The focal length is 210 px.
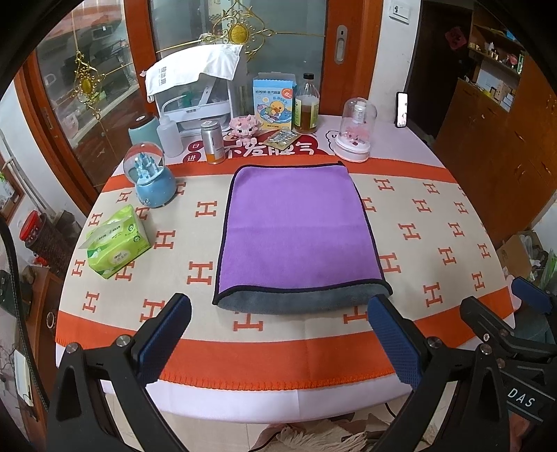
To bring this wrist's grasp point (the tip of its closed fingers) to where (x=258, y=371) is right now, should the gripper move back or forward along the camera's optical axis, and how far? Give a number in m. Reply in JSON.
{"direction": "forward", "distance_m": 0.138}

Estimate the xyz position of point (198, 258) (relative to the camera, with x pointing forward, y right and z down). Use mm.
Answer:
(375, -144, 42)

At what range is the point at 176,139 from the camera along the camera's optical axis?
0.540 metres

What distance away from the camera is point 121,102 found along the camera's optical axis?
1.198m

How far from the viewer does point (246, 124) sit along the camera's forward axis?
53.9 centimetres

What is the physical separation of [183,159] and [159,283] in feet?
1.259

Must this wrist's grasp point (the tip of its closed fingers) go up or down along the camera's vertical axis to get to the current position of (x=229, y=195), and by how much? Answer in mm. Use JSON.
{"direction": "up", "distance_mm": 123}

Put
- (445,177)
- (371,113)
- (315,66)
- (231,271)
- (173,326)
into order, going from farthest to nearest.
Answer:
(315,66) → (445,177) → (371,113) → (231,271) → (173,326)

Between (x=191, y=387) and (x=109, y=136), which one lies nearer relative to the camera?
(x=191, y=387)

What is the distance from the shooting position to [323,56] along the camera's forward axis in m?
0.559

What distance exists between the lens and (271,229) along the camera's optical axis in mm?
407

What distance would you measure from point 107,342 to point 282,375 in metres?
0.323

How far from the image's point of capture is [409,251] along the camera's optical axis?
1.255ft

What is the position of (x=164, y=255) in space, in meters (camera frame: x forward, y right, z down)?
(0.377, -0.219, 0.039)

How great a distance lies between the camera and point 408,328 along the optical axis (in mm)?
74

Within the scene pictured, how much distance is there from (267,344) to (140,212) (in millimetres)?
413

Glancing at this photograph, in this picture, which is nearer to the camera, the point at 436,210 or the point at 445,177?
the point at 436,210

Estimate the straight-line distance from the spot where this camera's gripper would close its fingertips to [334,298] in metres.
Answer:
0.221

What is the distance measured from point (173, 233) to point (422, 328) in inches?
20.35

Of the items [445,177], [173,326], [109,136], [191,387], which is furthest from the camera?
[109,136]

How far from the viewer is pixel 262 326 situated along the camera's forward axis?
12.17 inches

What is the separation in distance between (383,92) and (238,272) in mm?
849

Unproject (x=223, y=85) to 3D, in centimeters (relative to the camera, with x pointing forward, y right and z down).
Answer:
(50.6, -15.8, -44.6)

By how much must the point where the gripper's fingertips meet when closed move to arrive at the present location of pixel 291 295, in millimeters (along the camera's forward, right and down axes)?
(198, 22, 59)

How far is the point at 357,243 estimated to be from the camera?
39.0cm

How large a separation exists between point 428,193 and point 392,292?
0.356 metres

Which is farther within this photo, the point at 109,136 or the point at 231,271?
the point at 109,136
